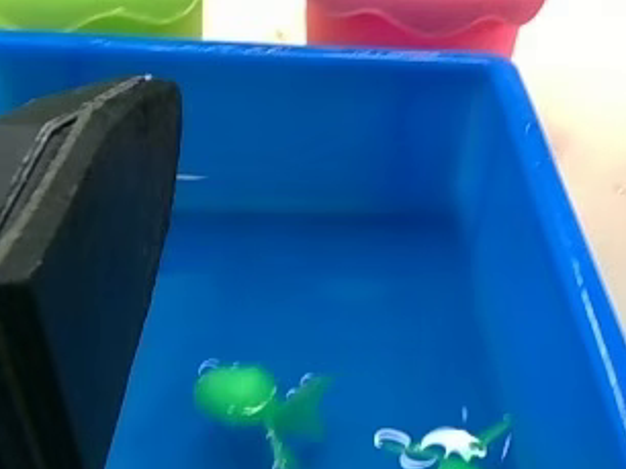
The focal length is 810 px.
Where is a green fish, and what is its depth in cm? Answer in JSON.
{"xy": [234, 394], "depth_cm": 21.9}
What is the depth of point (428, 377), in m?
0.249
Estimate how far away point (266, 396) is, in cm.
22.2
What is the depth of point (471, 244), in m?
0.298
